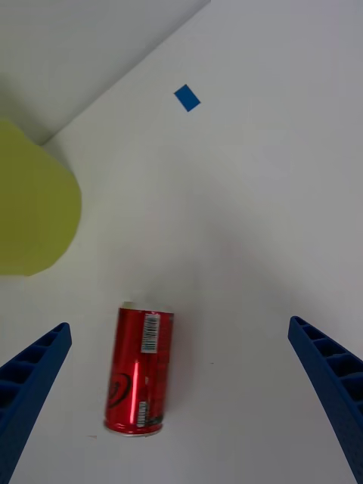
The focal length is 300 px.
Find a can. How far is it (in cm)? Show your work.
Location: (140, 367)
Opposite edges: (131, 435), (148, 310)
Size in pixels = sqrt((148 - 131)^2 + (435 - 310)^2) = 126 px
True size ≈ 10.0 cm
Distance from the camera = focal length * true size / size in pixels = 300 * 10.0 / 126 = 23.8 cm
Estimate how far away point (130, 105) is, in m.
0.387
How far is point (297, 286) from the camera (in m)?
0.262
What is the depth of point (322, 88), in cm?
29.8
